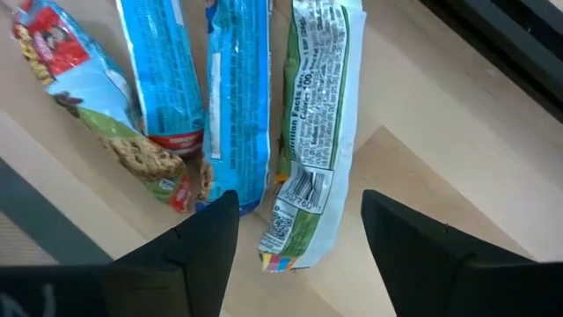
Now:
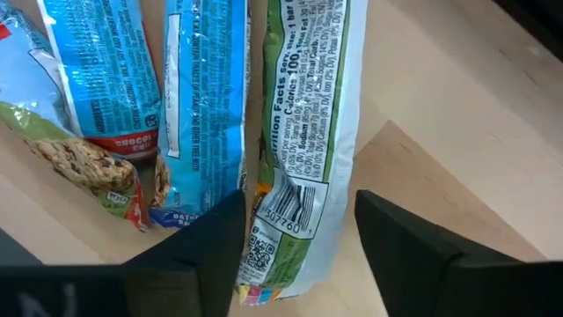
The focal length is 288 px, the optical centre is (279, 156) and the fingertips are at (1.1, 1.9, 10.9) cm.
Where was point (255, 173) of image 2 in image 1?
[275, 166]
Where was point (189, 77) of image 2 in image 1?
[228, 97]
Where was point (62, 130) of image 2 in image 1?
[131, 130]
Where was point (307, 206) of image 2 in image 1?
[317, 187]
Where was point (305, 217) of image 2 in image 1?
[316, 196]
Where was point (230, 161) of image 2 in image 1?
[259, 161]
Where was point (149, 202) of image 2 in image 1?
[196, 195]
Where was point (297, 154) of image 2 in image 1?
[310, 148]
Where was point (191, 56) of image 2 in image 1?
[229, 82]
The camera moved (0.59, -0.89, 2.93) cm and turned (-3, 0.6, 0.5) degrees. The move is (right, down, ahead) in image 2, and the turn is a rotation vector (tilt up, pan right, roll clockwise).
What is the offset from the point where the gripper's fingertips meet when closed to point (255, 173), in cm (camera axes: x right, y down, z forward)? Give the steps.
Same point in image 1: (275, 166)
Lens distortion: small
Without the rotation = (275, 166) rotated by (3, -0.6, -0.5) degrees = (272, 151)
Parallax in y = 151 - 173 = -22 px
Pixels from centre = 151 - 156 = -5 px
Depth = (focal length * move down - pixels from centre * move ahead) / parallax = (288 * (-0.89) - (-5) * 2.93) / (-22) = (-256.32 - (-14.65)) / (-22) = -241.67 / (-22) = 11.0 cm
Right of the camera = (x - centre x) * depth / focal length = (255 - 279) * 11.0 / 288 = -0.9 cm
Down from the camera = (y - centre y) * depth / focal length = (173 - 156) * 11.0 / 288 = 0.6 cm
From the fingertips = (right, down, depth) - fingertips = (-0.9, 0.6, 11.0) - (1.1, 1.9, 10.9) = (-2.0, -1.3, 0.1) cm
If I closed now, would that point be between the fingertips? maybe
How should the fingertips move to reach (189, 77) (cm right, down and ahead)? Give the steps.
Same point in image 1: (228, 97)
Lens distortion: small
Without the rotation = (228, 97) rotated by (3, -0.6, -0.5) degrees = (224, 81)
Parallax in x = 224 - 189 = 35 px
Pixels from centre = 224 - 279 = -55 px
Depth = (focal length * move right - pixels from centre * move ahead) / parallax = (288 * 0.59 - (-55) * 2.93) / 35 = (169.92 - (-161.15)) / 35 = 331.07 / 35 = 9.5 cm
Right of the camera = (x - centre x) * depth / focal length = (189 - 279) * 9.5 / 288 = -3.0 cm
Down from the camera = (y - centre y) * depth / focal length = (77 - 156) * 9.5 / 288 = -2.6 cm
From the fingertips = (right, down, depth) - fingertips = (-3.0, -2.6, 9.5) - (1.1, 1.9, 10.9) = (-4.1, -4.5, -1.4) cm
If I closed now, would that point be between the fingertips? no
